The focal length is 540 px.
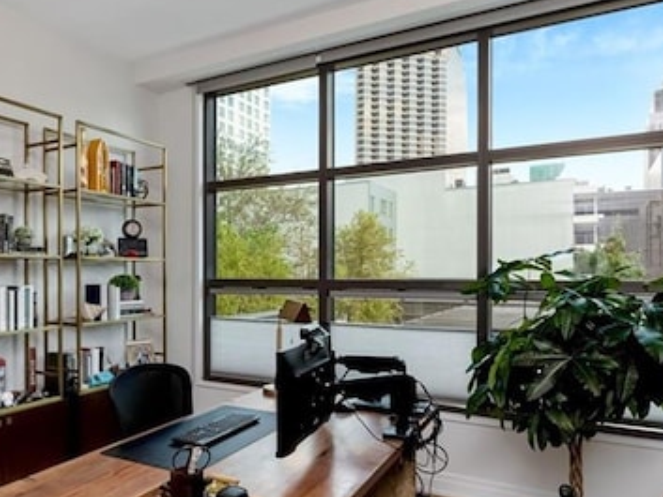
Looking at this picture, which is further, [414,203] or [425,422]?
[414,203]

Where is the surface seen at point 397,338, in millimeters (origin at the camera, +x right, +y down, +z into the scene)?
(391, 578, 3540)

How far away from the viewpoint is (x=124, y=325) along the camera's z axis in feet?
12.6

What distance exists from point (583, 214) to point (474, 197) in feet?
1.85

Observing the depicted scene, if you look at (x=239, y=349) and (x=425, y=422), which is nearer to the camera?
(x=425, y=422)

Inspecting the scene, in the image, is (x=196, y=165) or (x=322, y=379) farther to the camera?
(x=196, y=165)

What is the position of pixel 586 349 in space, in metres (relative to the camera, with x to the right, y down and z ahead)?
(1.04, 0.43, 2.45)

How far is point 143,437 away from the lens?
1.93 m

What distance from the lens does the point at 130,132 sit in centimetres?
400

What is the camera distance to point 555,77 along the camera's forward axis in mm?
3283

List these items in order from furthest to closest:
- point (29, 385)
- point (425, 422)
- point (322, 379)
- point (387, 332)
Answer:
point (387, 332), point (29, 385), point (425, 422), point (322, 379)

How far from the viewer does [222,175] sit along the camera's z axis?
4.15m

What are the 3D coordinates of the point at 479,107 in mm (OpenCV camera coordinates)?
(845, -833, 3380)

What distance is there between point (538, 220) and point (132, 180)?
263cm

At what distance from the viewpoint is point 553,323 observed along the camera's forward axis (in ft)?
8.18

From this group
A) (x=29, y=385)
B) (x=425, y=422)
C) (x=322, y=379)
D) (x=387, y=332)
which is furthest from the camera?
(x=387, y=332)

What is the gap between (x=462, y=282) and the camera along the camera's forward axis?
11.1ft

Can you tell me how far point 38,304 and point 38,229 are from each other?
49 cm

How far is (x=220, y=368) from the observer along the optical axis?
4109 mm

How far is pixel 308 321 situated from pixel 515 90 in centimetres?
185

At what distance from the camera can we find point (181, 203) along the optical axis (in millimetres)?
4129

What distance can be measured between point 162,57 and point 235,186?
1.13 metres

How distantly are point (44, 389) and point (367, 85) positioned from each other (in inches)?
113
